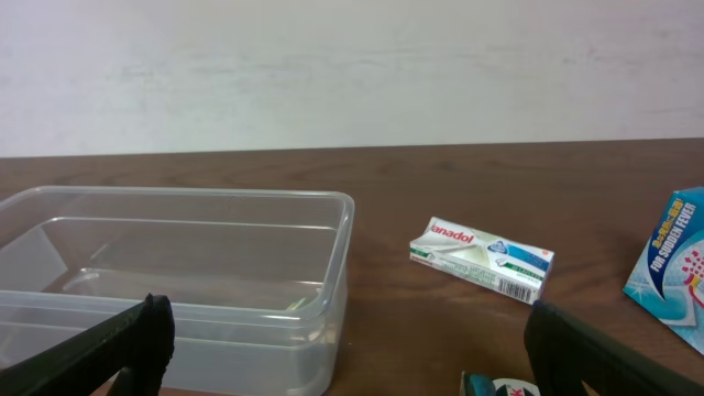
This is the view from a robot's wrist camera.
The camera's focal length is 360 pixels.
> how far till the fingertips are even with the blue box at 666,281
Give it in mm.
151 millimetres
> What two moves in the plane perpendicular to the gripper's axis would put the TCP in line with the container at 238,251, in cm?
10.6 centimetres left and 11.6 centimetres down
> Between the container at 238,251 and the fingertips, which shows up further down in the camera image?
the fingertips
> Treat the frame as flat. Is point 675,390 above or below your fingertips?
below
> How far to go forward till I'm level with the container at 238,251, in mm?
213 millimetres
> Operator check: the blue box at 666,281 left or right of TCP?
right
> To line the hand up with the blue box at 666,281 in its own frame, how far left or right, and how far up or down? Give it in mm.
244 millimetres right and 101 millimetres down
